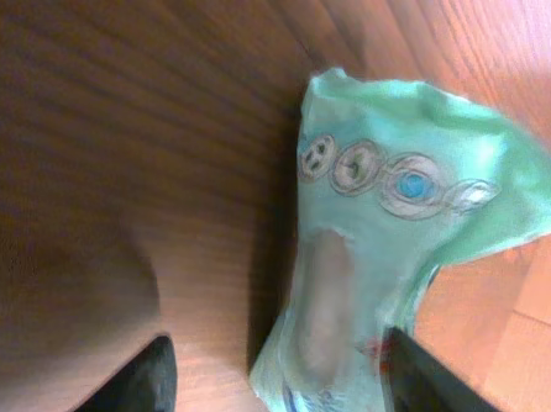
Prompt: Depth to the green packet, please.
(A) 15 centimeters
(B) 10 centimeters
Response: B

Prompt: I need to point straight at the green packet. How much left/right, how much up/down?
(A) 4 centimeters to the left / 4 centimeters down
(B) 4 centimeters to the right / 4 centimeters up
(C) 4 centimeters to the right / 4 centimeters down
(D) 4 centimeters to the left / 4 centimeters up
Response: B

